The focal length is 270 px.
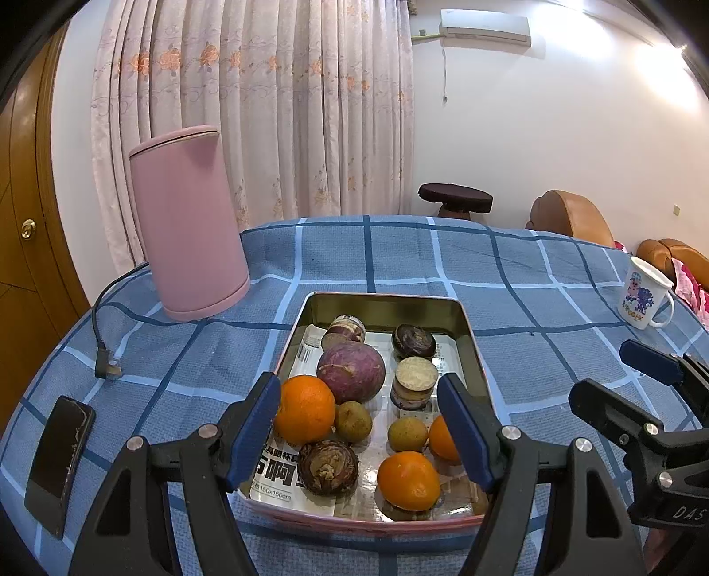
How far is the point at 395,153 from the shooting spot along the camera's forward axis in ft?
6.63

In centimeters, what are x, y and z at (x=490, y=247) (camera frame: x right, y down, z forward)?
(21.7, -9.6, 40.1)

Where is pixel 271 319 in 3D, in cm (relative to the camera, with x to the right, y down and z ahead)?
(-9.7, 1.6, 30.0)

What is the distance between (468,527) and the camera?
4.22 inches

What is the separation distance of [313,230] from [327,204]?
1089 mm

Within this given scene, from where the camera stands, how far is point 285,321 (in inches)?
11.74

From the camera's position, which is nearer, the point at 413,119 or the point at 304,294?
the point at 304,294

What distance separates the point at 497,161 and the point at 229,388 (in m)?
2.66

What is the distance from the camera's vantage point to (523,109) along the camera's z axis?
1.61m

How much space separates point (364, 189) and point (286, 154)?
0.82 metres

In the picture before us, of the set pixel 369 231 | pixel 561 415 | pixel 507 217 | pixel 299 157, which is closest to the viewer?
pixel 561 415

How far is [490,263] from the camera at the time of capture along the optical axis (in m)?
0.39

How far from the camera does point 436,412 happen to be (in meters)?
0.20

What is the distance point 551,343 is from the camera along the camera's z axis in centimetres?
26.1

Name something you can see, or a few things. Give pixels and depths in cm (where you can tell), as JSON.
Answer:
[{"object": "large purple fruit", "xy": [351, 375], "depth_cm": 18.1}, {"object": "dark phone", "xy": [60, 461]}, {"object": "open pink tin", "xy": [386, 297], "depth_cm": 26.1}, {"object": "tall pink kettle", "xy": [191, 226], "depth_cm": 25.6}]

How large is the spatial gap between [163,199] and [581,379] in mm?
488

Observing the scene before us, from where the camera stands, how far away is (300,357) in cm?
24.4

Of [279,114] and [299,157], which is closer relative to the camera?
[279,114]
